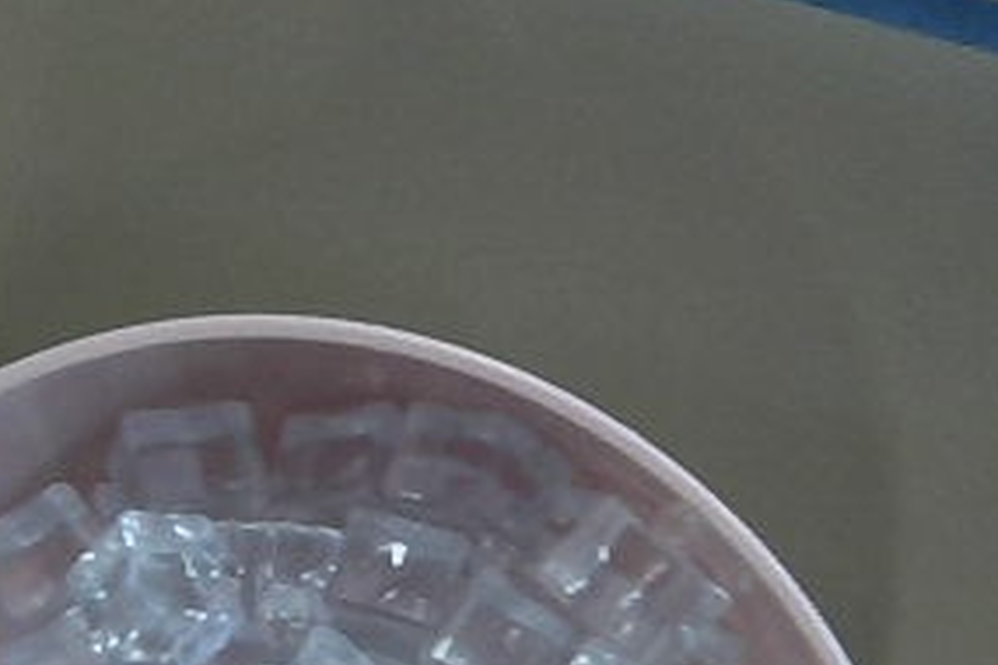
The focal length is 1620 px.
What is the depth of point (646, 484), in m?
0.25
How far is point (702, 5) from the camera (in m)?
0.33
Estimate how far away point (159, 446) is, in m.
0.30
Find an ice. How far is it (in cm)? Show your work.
Pixel: (12, 561)
Opposite edges: (8, 515), (55, 609)
Span in pixels = sqrt((55 - 8)^2 + (609 - 515)^2) = 105 px
Actual span ≈ 2.0 cm
Distance = focal length * actual span / span in pixels = 1620 * 2.0 / 105 = 30.9 cm
